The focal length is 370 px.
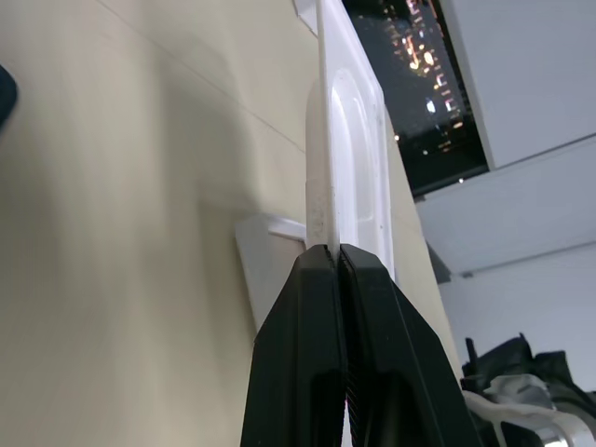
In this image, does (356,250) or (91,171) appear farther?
(91,171)

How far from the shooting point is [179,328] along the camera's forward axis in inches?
6.55

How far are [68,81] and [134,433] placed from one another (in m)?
0.15

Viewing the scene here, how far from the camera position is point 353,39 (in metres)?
0.18

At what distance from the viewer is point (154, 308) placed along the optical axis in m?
0.16

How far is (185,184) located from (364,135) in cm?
10.0

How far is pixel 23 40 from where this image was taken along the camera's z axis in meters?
0.15

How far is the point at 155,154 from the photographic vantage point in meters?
0.19

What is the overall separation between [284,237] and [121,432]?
15.0 centimetres

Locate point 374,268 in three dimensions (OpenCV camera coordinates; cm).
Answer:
(1.6, 0.9, 7.8)

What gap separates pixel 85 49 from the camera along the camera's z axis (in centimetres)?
17.1

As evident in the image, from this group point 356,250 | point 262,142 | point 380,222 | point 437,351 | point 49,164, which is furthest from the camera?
point 262,142

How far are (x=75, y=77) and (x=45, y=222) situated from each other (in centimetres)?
7.3

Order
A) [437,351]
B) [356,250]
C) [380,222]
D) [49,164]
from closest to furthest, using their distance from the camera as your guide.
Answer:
[437,351] → [356,250] → [49,164] → [380,222]

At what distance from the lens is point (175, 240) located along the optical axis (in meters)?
0.18

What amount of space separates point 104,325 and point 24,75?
104mm

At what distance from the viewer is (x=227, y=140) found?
250mm

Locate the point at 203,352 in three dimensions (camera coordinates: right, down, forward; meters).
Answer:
(-0.046, 0.060, 0.174)

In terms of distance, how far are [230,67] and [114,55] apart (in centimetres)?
11.2

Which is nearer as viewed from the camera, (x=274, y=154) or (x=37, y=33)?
(x=37, y=33)

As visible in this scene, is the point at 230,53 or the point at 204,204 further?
the point at 230,53

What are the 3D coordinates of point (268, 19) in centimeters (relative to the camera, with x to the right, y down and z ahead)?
(-3.3, -22.0, 38.1)

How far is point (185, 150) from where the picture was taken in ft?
0.69
